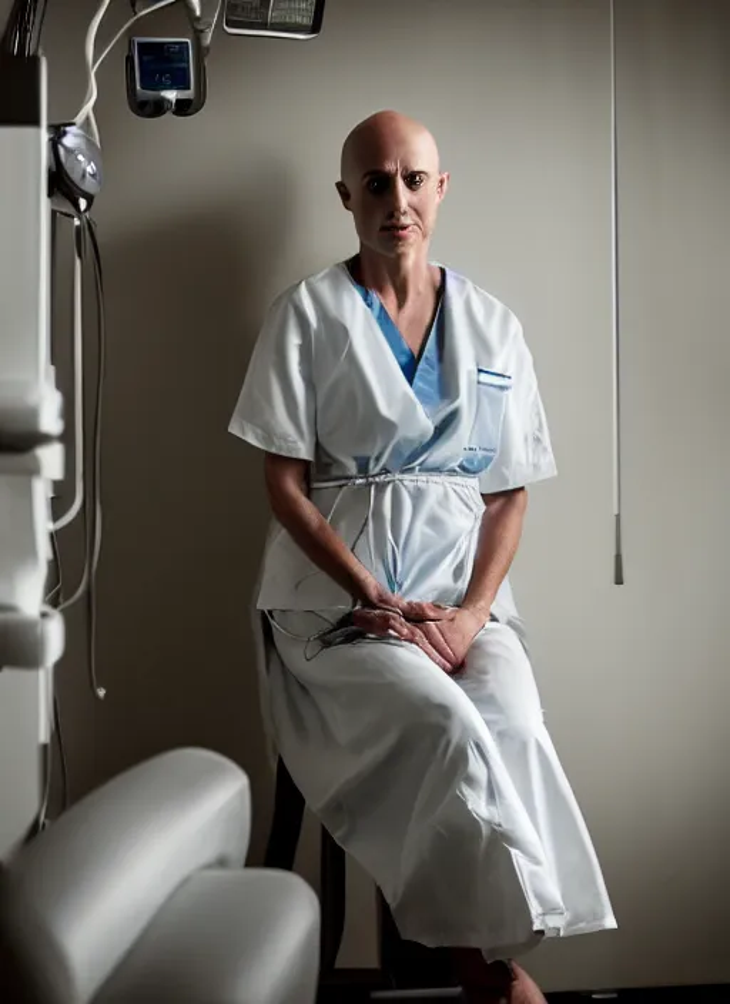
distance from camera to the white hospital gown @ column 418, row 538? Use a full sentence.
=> The distance from the camera to the white hospital gown @ column 418, row 538 is 2.94 m.
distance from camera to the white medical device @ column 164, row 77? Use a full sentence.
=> The distance from the camera to the white medical device @ column 164, row 77 is 3.02 m.
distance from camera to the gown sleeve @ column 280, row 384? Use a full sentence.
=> The distance from the camera to the gown sleeve @ column 280, row 384 is 2.96 m.
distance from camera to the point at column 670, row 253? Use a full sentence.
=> The distance from the camera to the point at column 670, row 253 is 3.34 m.
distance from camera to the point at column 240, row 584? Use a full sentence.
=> The distance from the camera to the point at column 240, row 584 is 3.31 m.
